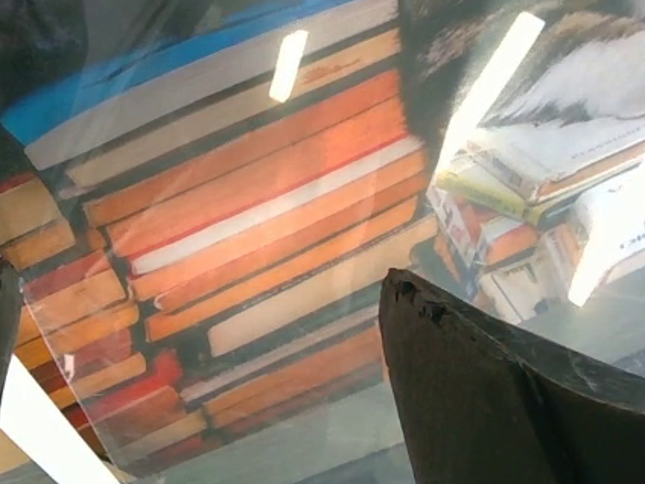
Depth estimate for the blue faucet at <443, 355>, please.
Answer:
I can't see the blue faucet here.
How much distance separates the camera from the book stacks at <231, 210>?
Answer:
16.3 cm
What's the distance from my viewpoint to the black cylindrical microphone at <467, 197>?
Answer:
I can't tell, because I don't see any black cylindrical microphone.
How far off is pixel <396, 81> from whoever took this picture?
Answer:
15.8 cm
